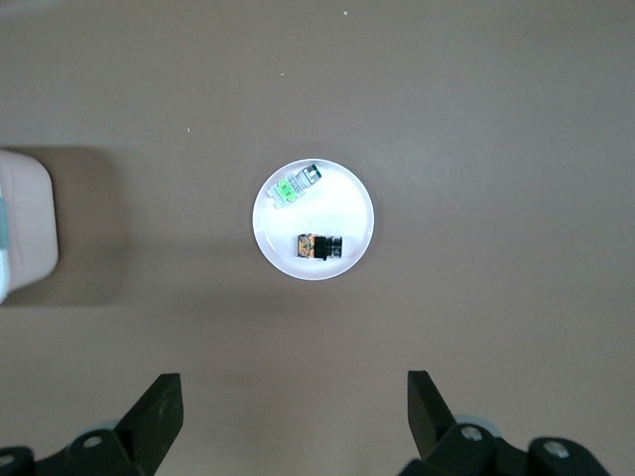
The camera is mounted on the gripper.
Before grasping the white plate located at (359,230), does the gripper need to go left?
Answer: No.
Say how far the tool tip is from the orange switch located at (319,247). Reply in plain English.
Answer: Something like 42.0 cm.
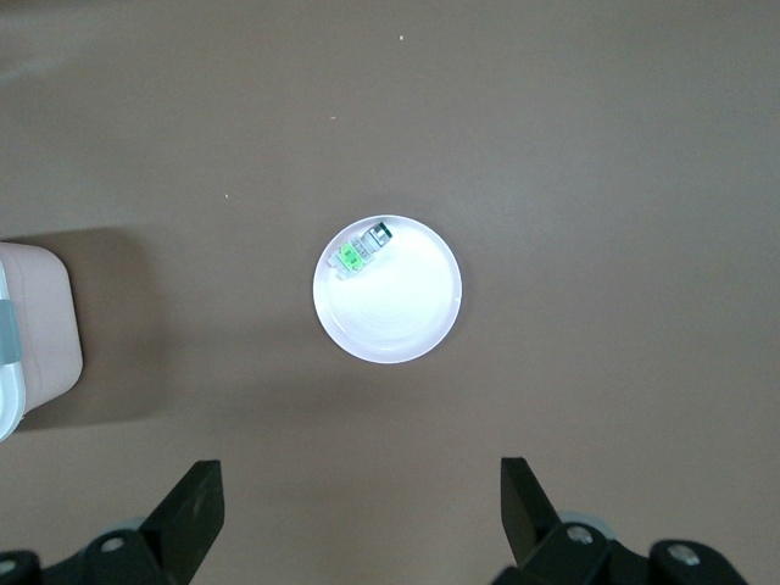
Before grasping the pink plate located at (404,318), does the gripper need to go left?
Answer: No.
